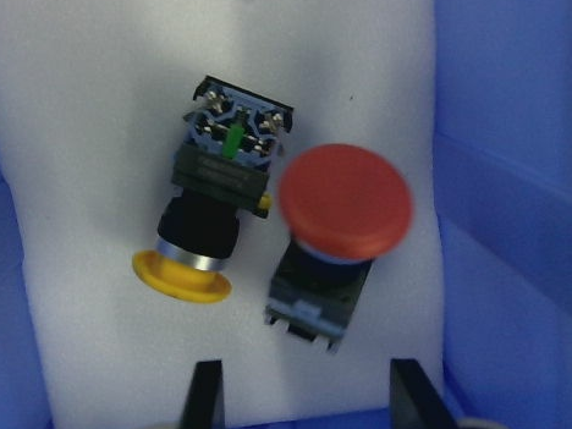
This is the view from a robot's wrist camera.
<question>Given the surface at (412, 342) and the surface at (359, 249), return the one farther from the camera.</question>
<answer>the surface at (412, 342)</answer>
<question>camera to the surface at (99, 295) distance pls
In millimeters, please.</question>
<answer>240 mm</answer>
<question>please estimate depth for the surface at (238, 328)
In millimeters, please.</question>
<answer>250 mm</answer>
